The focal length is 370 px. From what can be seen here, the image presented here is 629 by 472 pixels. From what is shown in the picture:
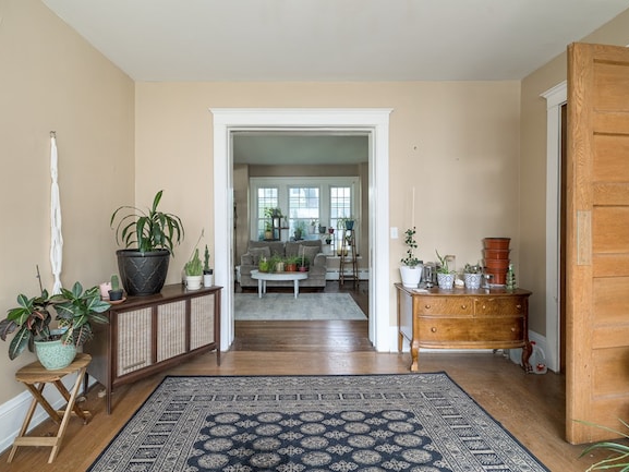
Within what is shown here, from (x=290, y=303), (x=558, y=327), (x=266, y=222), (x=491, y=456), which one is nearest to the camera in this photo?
(x=491, y=456)

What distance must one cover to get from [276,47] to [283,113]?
2.40 ft

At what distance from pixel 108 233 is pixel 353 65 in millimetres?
2670

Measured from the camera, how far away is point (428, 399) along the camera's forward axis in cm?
270

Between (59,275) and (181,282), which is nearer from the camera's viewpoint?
(59,275)

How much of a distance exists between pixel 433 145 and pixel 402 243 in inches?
40.8

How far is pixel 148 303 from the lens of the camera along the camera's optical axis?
2.67 meters

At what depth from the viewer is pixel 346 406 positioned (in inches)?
100

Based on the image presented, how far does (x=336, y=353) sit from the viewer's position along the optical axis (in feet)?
11.9

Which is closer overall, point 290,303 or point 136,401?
point 136,401

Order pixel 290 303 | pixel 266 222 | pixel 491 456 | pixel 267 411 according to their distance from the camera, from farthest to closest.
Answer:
pixel 266 222
pixel 290 303
pixel 267 411
pixel 491 456

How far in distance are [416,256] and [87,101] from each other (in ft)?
10.6

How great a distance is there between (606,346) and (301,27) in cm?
284

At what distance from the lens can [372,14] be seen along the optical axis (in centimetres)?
260

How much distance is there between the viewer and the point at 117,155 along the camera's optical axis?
3318mm

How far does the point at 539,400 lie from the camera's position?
2728mm

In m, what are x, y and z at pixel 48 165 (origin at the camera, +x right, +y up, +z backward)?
(-1.81, 0.48, -2.45)

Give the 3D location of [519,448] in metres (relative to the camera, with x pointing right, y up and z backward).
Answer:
(1.15, -1.19, -2.11)

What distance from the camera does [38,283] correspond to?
2.36 meters

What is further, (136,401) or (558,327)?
(558,327)

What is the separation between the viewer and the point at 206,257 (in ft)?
11.2

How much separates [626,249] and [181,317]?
9.89 feet

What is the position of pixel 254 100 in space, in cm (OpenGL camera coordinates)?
(-60, 136, -368)
